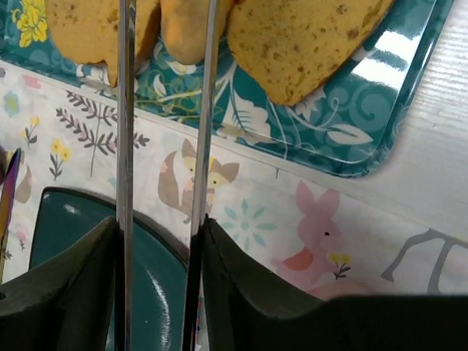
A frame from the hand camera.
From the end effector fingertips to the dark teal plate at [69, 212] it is 0.22m.
